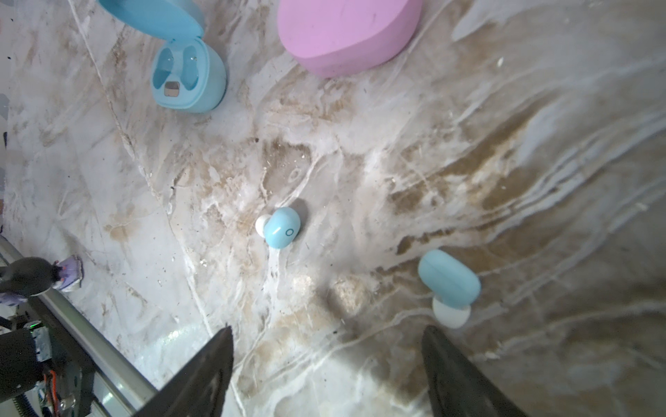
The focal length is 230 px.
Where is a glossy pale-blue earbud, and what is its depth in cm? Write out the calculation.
Position in the image: (278, 228)
Edge pixels: (265, 238), (296, 212)
Size in pixels = √((296 - 265)² + (238 - 212)²) = 40 px
Real size ≈ 2.0 cm
Depth = focal length × real size / size in pixels = 230 × 2.0 / 40 = 11.5 cm
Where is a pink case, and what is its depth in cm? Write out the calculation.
Position in the image: (341, 37)
Edge pixels: (280, 38), (409, 38)
Size in pixels = 409 - 280 = 129 px
Real size ≈ 5.4 cm
Depth = focal length × real size / size in pixels = 230 × 5.4 / 129 = 9.6 cm
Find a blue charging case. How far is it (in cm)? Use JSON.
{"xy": [188, 79], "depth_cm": 14.4}
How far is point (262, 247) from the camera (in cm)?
13.8
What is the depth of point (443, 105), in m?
0.096
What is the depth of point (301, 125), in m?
0.126
